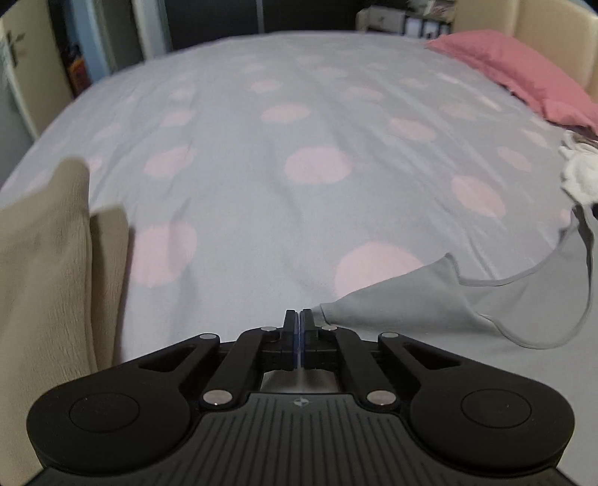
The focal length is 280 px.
> Depth reading at the bedspread @ column 299, row 131?
Maybe 323 mm.
> Depth reading at the grey garment @ column 429, row 295?
Maybe 145 mm.
> Depth reading at the point at column 473, row 335?
Maybe 146 mm.
